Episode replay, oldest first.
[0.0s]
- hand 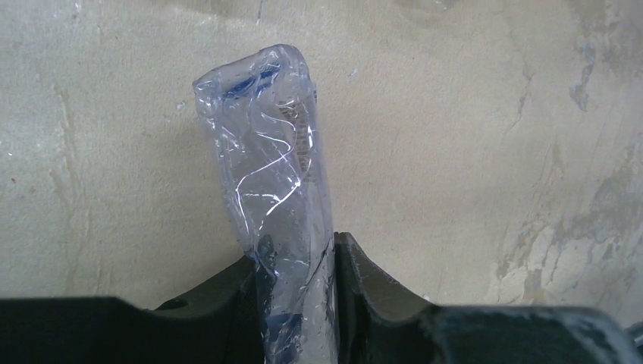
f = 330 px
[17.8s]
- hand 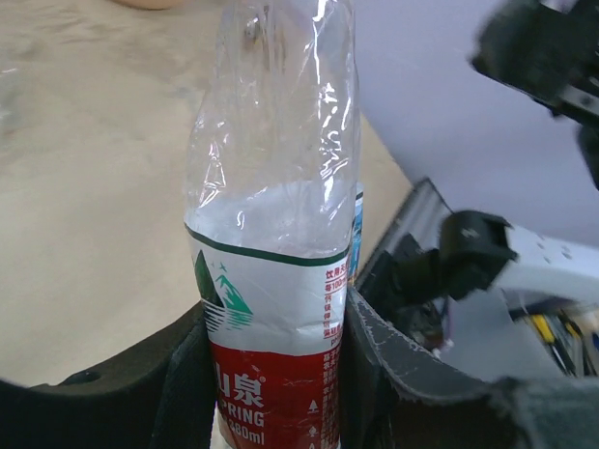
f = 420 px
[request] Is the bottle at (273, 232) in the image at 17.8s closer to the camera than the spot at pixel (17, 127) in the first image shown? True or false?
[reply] true
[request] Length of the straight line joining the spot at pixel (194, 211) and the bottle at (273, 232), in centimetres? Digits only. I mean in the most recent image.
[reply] 2.0
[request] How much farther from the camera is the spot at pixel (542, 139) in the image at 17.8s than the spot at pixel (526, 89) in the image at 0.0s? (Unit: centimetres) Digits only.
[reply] 40.7
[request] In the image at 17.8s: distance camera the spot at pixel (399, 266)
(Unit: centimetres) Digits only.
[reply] 53.5
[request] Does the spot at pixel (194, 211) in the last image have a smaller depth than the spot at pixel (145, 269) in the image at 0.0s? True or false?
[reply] true
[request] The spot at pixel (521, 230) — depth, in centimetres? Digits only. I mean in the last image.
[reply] 46.9
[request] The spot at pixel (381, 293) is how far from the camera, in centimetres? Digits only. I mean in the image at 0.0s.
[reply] 8.1
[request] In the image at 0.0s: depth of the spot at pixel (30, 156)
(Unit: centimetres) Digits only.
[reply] 12.1
